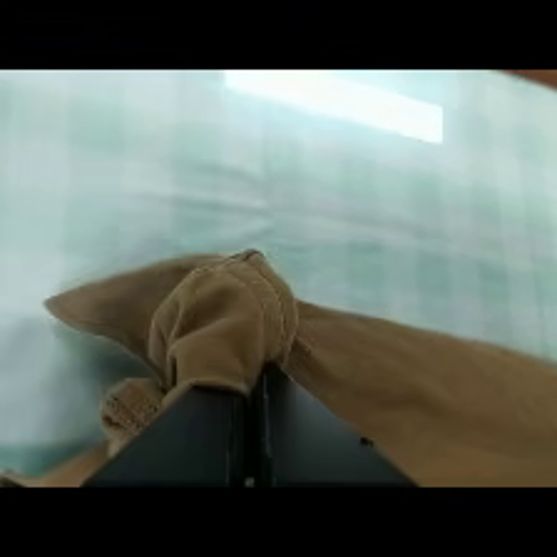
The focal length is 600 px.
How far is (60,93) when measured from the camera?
42.5 cm

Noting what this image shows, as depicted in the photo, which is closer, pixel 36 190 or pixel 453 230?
pixel 36 190

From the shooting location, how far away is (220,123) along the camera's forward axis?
0.480 metres

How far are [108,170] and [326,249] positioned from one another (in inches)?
7.33

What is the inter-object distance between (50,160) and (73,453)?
0.197 m

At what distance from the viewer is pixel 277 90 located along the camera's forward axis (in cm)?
51.4

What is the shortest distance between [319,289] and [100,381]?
190 millimetres

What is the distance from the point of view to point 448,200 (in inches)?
22.69

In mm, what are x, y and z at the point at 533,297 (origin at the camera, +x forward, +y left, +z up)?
(600, -275, -9)

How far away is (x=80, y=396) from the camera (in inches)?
14.89

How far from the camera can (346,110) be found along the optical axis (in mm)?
543

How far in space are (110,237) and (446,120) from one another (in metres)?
0.369

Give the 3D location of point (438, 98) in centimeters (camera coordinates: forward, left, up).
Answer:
(60.2, -18.1, 19.2)

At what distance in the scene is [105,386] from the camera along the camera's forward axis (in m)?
0.385

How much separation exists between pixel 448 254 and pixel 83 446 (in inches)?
14.45

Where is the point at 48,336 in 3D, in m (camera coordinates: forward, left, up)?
(0.379, 0.134, -0.031)

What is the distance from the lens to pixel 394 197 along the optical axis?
54.5 centimetres

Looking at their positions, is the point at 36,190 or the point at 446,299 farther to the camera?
the point at 446,299

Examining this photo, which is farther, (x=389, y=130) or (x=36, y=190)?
(x=389, y=130)

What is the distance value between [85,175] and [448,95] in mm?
387

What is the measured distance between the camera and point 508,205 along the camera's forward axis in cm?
61.4
